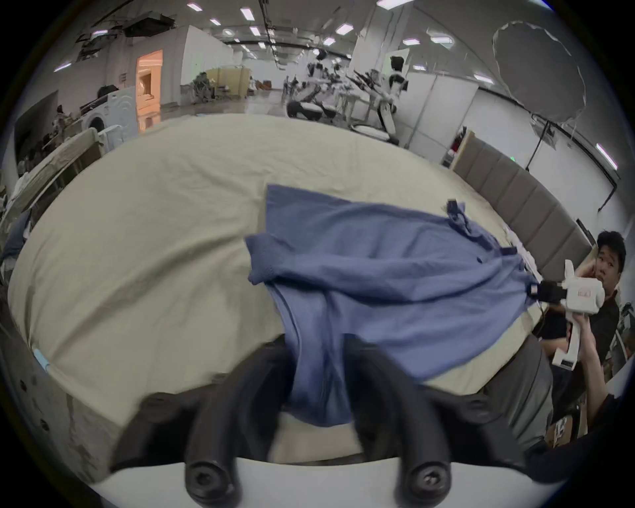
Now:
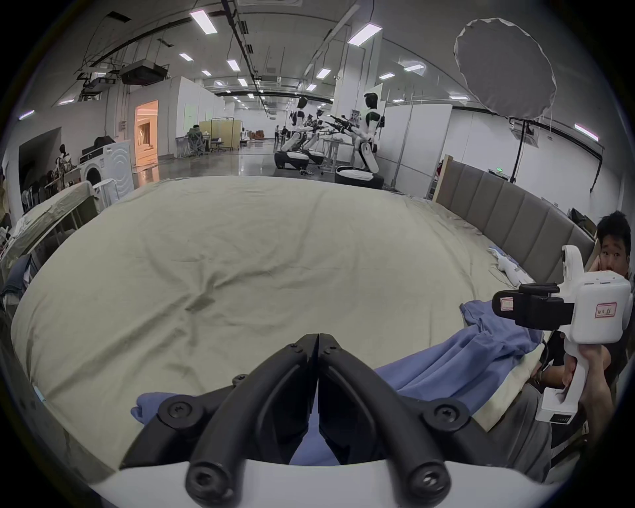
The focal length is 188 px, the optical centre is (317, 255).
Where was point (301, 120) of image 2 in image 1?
[319, 72]
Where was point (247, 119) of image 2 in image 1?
[255, 68]
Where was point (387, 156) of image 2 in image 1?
[402, 121]
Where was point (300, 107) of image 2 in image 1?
[318, 59]
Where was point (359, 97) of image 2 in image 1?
[380, 58]
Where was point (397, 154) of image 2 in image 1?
[413, 120]
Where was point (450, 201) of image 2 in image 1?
[467, 173]
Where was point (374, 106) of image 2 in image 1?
[399, 69]
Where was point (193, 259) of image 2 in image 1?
[257, 175]
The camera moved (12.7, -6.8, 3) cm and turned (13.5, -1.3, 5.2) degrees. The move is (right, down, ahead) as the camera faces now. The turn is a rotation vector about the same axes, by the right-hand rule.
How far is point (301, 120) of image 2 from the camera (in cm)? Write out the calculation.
In image 1: (319, 72)
Lens distortion: too large to triangulate
Depth ~ 307.1 cm
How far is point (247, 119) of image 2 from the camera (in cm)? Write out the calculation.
In image 1: (255, 68)
Lens distortion: too large to triangulate
Depth ~ 580.2 cm
